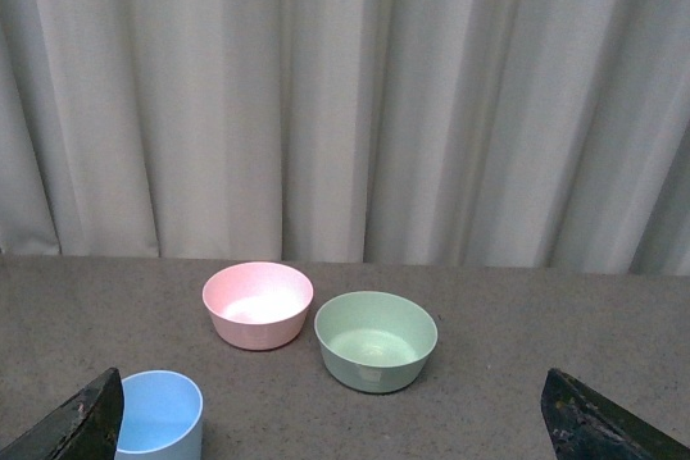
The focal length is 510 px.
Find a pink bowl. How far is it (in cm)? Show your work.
Location: (258, 300)
Edge pixels: (205, 305), (308, 305)
Span in the image = 308 - 205 = 103 px
Actual span ~ 11.4 cm
Distance = focal length * actual span / span in the image = 510 * 11.4 / 103 = 56.4 cm
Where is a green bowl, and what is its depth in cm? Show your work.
Location: (377, 337)
Edge pixels: (319, 342), (436, 342)
Span in the image = 436 - 319 = 117 px
Actual span ~ 11.6 cm
Distance = focal length * actual span / span in the image = 510 * 11.6 / 117 = 50.6 cm
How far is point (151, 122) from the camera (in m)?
0.631
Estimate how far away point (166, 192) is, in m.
0.678
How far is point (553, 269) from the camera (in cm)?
68.7
